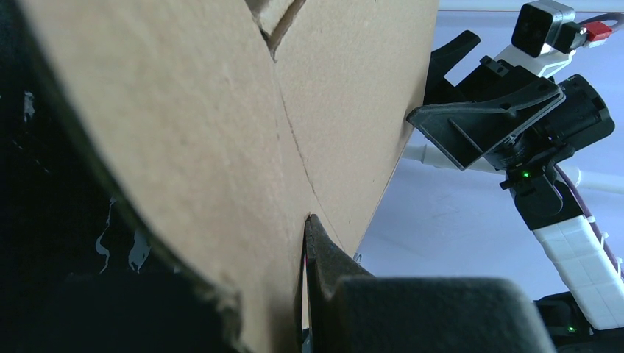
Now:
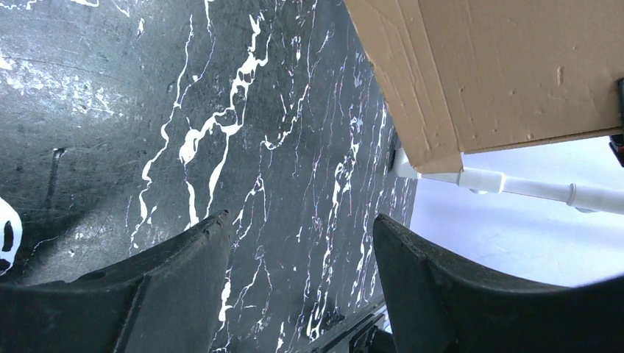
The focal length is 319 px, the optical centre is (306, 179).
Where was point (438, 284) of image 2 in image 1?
on the gripper
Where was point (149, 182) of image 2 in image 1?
hidden
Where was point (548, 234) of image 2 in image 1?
[496, 194]
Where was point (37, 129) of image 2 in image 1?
out of view
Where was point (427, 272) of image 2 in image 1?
on the gripper
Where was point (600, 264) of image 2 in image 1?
hidden
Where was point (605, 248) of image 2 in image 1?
hidden
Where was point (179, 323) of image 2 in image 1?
on the gripper
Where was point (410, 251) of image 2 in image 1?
on the gripper
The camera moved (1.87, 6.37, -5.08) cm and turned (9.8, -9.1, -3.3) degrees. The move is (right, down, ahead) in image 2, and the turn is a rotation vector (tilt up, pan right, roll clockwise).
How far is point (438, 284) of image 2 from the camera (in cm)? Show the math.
Same point in image 1: it moves with the camera, so can't triangulate
Depth ≈ 7.6 cm
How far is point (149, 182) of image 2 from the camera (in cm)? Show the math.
Same point in image 1: hidden, so can't triangulate
Depth ≈ 16.2 cm
